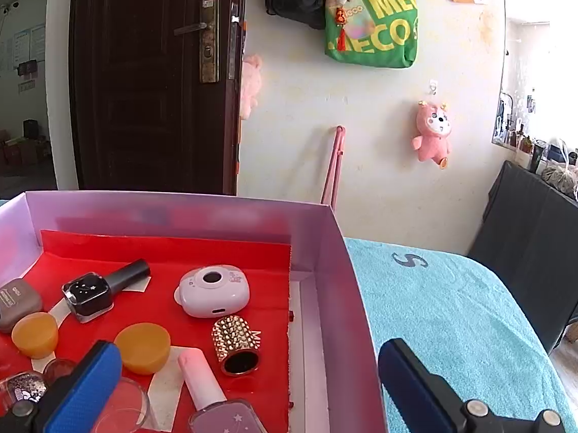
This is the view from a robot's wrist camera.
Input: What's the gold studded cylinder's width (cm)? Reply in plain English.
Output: The physical width of the gold studded cylinder comes out to 2.7 cm.
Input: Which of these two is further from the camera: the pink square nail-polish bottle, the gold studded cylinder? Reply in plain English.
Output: Of the pink square nail-polish bottle and the gold studded cylinder, the more remote from the camera is the gold studded cylinder.
